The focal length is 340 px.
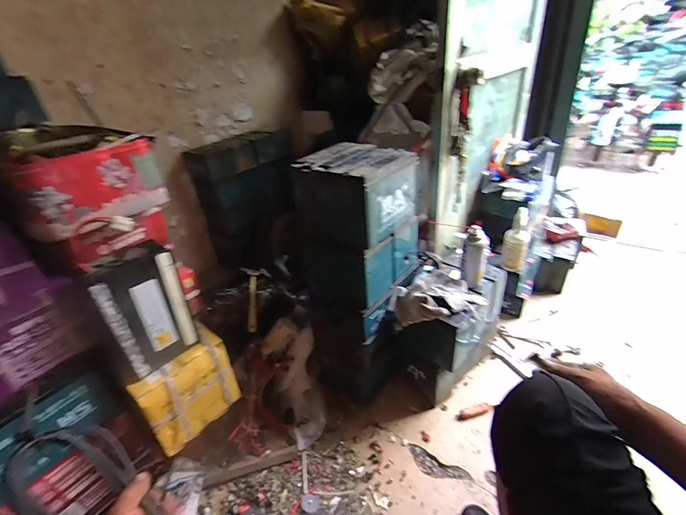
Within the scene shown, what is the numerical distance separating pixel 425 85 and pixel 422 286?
619mm

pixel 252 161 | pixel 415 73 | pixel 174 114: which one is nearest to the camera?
pixel 415 73

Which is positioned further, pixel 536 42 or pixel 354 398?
pixel 536 42

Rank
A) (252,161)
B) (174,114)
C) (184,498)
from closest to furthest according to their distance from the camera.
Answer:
1. (184,498)
2. (174,114)
3. (252,161)

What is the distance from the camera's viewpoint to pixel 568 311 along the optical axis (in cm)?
125.6

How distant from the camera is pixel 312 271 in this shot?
94.4 centimetres

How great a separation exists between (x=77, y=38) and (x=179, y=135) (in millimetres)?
341

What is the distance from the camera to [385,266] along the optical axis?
0.92 m

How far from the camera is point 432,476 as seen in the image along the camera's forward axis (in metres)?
0.87

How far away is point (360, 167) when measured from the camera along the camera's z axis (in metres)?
0.74

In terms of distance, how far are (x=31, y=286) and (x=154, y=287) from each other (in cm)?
19.2

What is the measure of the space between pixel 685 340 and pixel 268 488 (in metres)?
1.37

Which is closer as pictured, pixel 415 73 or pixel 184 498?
pixel 184 498

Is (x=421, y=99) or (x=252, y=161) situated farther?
(x=252, y=161)

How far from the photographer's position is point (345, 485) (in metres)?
0.86

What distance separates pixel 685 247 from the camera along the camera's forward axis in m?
1.43

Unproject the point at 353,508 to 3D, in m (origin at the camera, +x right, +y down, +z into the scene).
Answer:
(0.025, 0.598, 0.812)

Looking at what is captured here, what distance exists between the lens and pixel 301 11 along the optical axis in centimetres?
120.8

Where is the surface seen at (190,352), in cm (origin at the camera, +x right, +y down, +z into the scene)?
(-32.5, 20.4, 72.7)

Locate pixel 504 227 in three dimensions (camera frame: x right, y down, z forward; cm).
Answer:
(63.0, -11.6, 132.7)

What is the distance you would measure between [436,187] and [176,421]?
0.95 m

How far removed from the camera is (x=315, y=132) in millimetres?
1496

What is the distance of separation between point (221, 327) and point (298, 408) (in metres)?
0.34
